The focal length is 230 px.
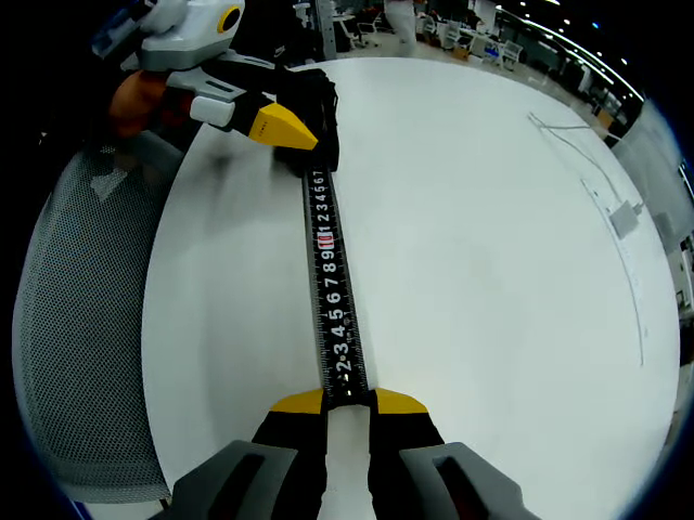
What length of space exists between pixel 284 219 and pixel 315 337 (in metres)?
0.09

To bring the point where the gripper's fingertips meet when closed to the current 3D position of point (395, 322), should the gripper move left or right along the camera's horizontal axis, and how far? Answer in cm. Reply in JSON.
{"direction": "right", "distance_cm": 2.4}

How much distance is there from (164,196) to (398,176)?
11.73 inches

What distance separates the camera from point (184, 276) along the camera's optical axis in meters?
0.16

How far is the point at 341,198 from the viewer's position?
17.0 cm

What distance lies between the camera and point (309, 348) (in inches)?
5.28

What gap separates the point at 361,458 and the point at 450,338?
9.4 centimetres

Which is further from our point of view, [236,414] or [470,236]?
[470,236]

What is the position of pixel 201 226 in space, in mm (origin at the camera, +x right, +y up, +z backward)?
(-135, 44, -175)

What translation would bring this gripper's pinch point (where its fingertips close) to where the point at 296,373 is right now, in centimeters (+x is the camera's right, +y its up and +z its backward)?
(-3.6, 0.2, -0.4)

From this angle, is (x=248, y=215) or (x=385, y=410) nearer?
(x=385, y=410)

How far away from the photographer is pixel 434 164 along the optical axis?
0.18 m

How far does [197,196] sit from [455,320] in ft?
0.84

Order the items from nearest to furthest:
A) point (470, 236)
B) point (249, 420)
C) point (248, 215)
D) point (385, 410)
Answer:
point (385, 410)
point (249, 420)
point (470, 236)
point (248, 215)

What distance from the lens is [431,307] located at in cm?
13.7

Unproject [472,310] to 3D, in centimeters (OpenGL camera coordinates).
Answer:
(8.0, -2.3, -13.4)

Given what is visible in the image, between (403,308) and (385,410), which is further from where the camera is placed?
(403,308)

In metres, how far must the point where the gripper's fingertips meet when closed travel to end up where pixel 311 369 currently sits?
0.03

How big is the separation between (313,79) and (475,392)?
0.25 metres

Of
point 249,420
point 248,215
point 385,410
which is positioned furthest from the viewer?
point 248,215

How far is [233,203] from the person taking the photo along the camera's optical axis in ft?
0.59

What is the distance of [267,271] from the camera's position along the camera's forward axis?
154mm

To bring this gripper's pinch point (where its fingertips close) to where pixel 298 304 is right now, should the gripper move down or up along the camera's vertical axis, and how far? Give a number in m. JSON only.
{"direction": "up", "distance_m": 0.043}

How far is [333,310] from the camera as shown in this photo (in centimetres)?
12.1

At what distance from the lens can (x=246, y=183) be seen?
18.5 centimetres

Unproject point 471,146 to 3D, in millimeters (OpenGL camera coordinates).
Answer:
(125, 132, -185)

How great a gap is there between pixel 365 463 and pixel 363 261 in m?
0.13
